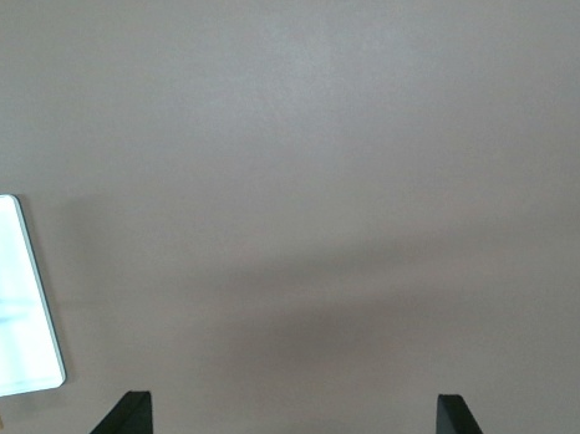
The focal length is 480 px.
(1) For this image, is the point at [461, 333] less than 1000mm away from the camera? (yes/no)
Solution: yes
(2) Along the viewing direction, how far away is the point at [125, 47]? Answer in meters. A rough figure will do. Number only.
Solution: 0.54
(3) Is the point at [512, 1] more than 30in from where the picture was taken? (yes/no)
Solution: no
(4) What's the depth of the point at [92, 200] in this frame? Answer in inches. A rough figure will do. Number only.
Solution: 23
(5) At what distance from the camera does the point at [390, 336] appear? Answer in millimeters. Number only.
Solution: 567
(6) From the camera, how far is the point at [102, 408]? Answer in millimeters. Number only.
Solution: 611
